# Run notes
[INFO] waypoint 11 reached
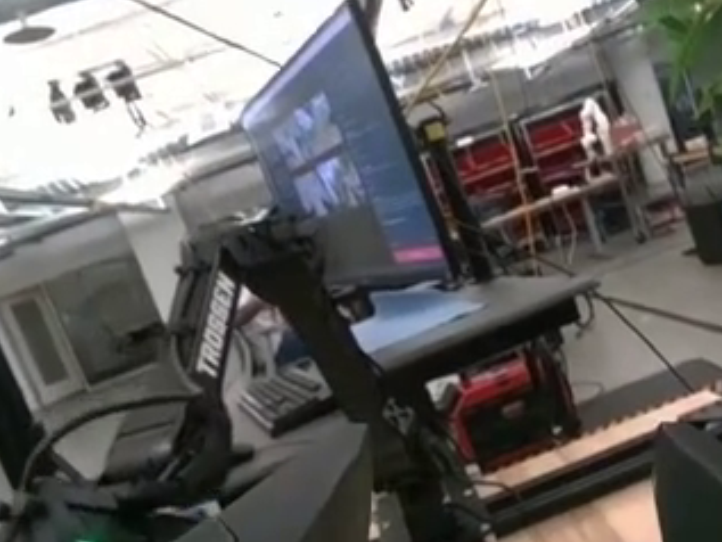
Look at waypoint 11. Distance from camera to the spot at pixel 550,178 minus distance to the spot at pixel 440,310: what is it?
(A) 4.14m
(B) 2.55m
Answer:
(A) 4.14m
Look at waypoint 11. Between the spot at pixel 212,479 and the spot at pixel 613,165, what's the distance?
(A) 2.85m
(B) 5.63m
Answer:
(B) 5.63m
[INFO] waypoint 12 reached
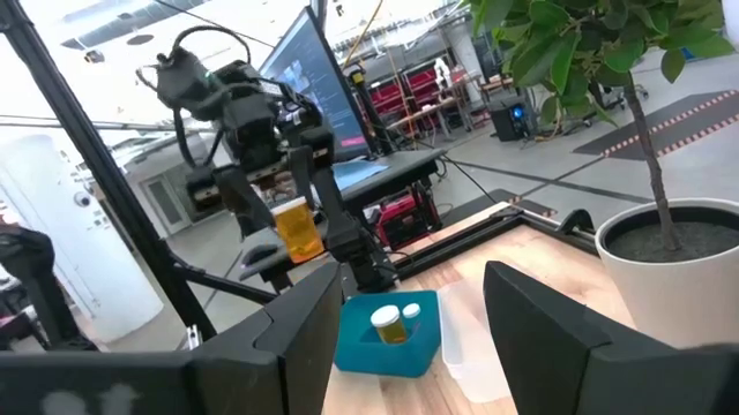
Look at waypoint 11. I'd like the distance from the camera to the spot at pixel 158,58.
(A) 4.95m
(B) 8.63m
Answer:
(A) 4.95m
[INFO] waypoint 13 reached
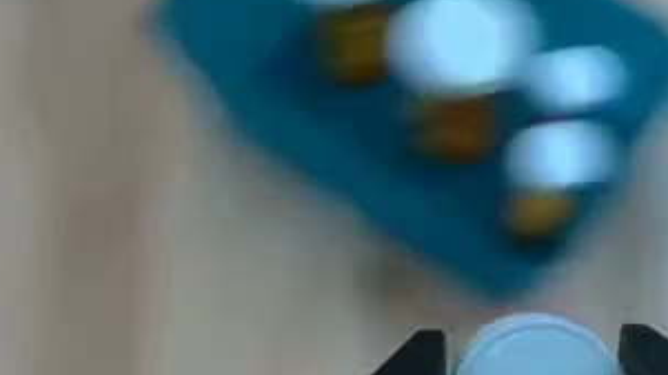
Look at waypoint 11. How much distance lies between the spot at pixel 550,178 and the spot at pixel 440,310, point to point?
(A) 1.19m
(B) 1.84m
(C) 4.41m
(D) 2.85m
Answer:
(C) 4.41m
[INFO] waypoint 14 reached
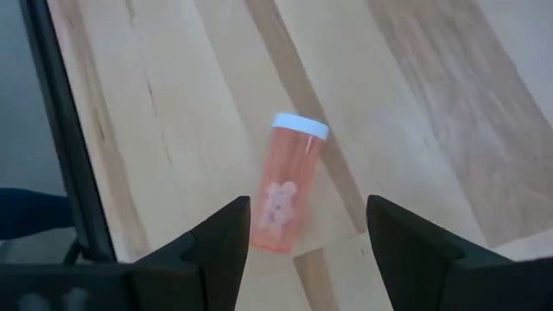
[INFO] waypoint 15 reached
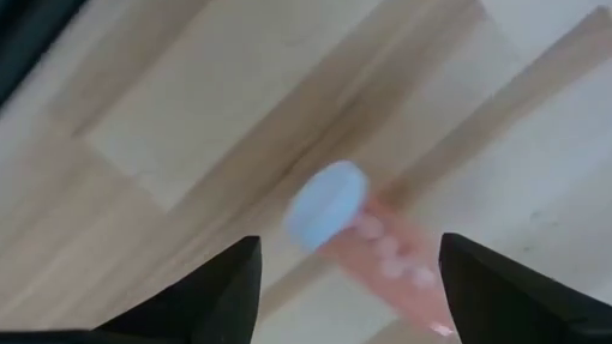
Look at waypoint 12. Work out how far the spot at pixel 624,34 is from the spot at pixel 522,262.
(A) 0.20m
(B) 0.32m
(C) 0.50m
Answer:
(C) 0.50m
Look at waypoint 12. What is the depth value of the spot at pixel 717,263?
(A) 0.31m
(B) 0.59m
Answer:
(A) 0.31m
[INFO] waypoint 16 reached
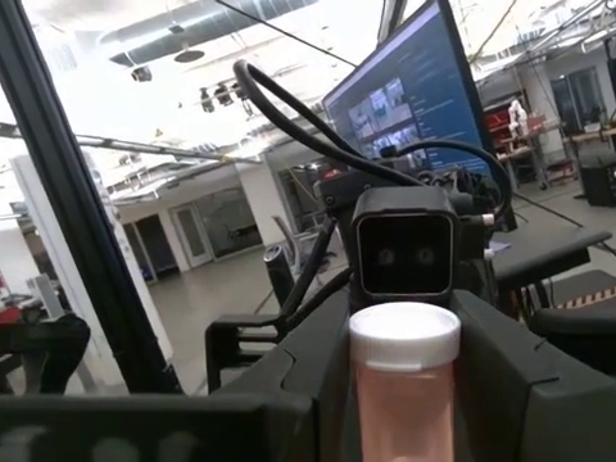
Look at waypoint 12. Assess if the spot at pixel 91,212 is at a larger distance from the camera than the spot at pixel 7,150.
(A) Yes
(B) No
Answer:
(A) Yes
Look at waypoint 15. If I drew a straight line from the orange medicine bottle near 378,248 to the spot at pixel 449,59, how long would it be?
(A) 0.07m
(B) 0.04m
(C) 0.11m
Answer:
(A) 0.07m
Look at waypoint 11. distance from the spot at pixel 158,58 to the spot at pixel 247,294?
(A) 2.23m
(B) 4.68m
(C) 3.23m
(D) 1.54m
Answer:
(B) 4.68m
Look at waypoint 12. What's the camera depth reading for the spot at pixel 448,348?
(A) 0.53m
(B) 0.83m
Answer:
(A) 0.53m
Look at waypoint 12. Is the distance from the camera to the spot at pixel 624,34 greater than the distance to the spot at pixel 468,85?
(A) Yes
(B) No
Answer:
(B) No
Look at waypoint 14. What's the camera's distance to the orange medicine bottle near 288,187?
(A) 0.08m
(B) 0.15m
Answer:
(B) 0.15m
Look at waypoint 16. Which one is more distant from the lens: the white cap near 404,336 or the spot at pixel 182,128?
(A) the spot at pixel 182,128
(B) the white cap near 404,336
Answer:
(A) the spot at pixel 182,128
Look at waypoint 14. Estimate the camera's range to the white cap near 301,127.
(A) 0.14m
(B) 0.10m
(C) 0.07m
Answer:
(A) 0.14m
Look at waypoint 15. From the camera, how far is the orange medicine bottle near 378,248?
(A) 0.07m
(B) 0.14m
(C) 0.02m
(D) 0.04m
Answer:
(B) 0.14m
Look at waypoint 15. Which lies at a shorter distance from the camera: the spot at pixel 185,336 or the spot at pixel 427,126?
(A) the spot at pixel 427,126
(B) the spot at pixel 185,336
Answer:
(B) the spot at pixel 185,336
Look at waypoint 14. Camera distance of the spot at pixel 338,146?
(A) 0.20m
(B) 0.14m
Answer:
(B) 0.14m
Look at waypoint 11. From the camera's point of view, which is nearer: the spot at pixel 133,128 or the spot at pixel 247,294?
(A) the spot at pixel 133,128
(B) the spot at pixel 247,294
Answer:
(B) the spot at pixel 247,294
